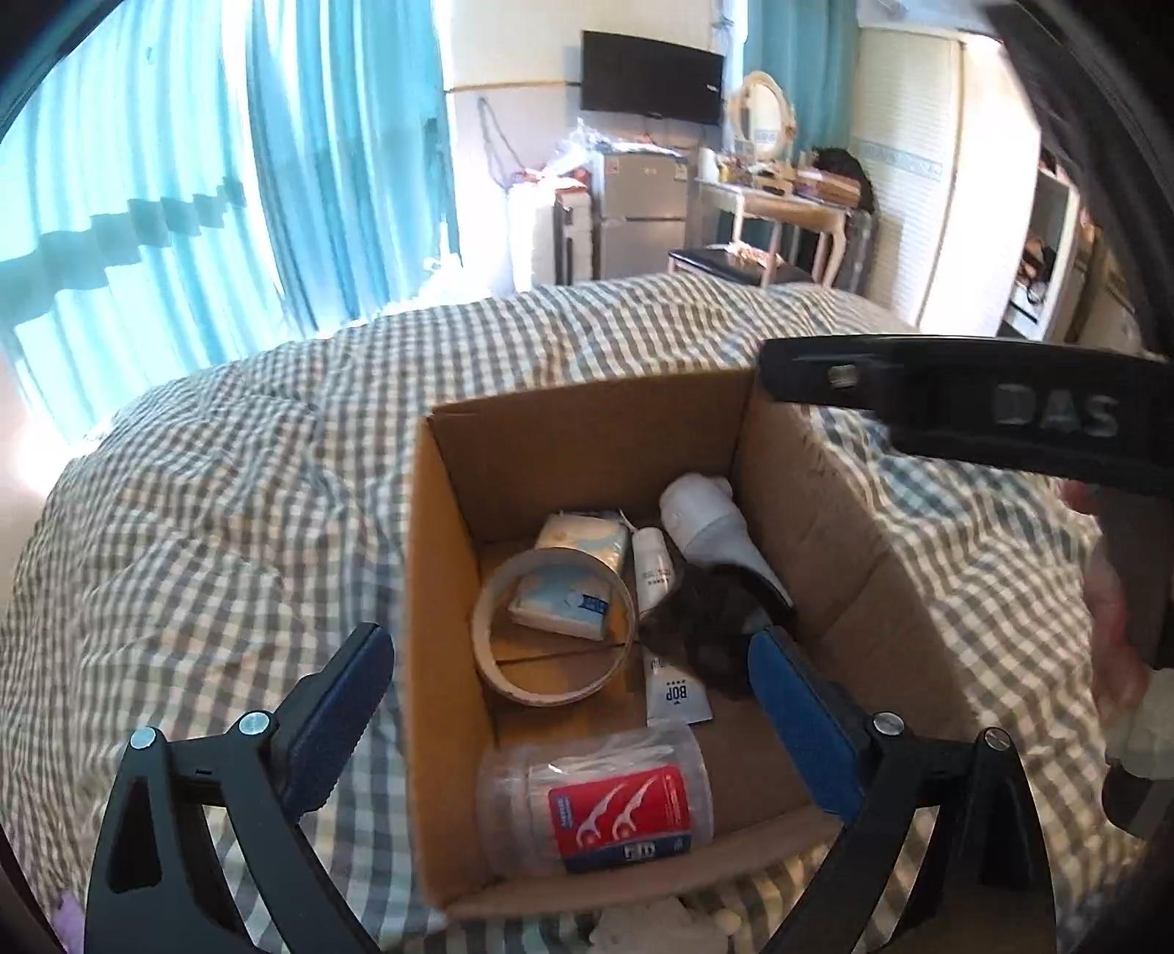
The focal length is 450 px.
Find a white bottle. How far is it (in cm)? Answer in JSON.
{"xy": [709, 525], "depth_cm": 24.6}
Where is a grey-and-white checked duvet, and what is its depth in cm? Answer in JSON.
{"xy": [221, 514], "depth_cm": 26.7}
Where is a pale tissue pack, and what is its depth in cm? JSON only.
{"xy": [558, 602], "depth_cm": 23.6}
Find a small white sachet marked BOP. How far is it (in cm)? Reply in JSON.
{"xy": [676, 693], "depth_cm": 21.2}
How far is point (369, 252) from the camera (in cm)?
176.7
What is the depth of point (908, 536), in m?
0.25
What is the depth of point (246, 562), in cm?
25.3
